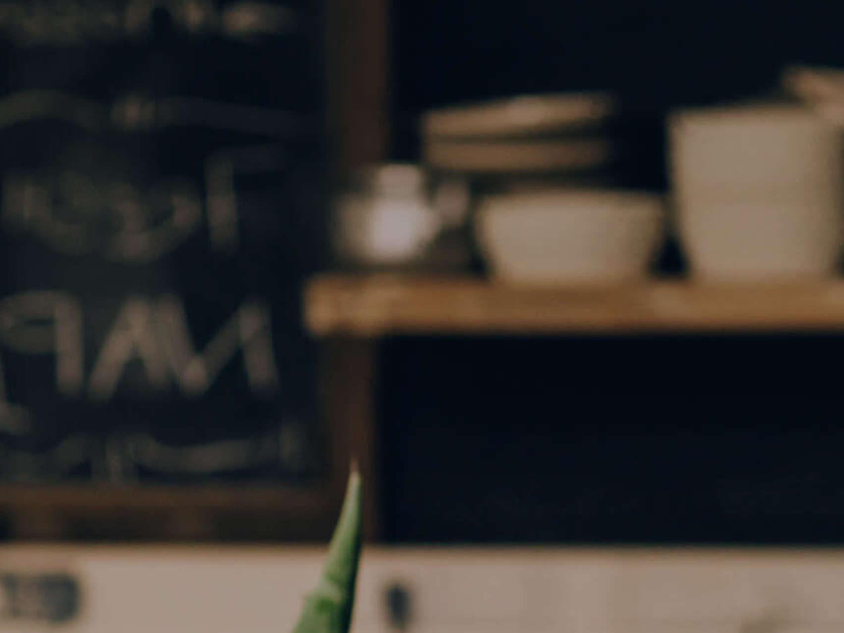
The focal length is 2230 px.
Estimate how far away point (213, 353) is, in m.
1.640
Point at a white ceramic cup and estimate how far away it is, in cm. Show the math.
Pixel: (570, 234)
Edges: (477, 236), (663, 234)
Span in pixels = sqrt((663 - 477)^2 + (236 - 234)^2) = 186 px
Physical span: about 11.9 cm
Depth = focal length * physical span / span in pixels = 2230 * 11.9 / 186 = 142.7 cm
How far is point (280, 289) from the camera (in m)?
1.641
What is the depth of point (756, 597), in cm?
163.1
